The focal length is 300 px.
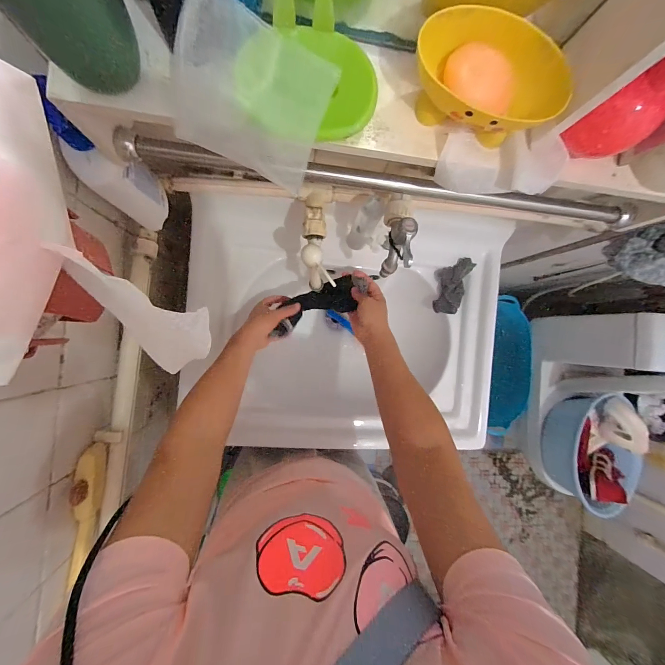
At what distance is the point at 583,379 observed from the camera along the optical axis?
3.441ft

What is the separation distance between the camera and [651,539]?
1361 mm

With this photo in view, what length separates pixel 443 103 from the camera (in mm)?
236

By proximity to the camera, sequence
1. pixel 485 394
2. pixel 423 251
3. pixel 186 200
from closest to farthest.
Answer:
pixel 186 200 → pixel 485 394 → pixel 423 251

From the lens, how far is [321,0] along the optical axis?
0.717 ft

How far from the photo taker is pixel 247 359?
19.18 inches

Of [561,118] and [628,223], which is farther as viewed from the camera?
[628,223]

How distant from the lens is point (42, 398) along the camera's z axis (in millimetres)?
322

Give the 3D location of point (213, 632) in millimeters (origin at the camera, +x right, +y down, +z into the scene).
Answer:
(-77, 195, 194)

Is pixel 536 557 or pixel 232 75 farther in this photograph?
pixel 536 557

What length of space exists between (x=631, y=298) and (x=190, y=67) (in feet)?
4.311

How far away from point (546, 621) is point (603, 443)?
121.6 cm

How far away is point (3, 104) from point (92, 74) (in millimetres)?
180

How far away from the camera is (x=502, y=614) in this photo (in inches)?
8.24

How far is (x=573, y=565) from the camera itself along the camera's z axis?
165.9 centimetres

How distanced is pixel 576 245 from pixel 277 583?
26.62 inches

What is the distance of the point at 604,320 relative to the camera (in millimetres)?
938

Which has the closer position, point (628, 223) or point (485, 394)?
point (628, 223)

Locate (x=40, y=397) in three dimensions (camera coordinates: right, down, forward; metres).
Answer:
(-0.310, 0.069, 0.318)

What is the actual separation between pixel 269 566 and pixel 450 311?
539 millimetres

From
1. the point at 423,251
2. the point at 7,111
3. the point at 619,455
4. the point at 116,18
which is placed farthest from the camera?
the point at 619,455

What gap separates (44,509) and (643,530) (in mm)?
2171

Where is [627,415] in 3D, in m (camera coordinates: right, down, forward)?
(0.992, 0.280, 1.008)
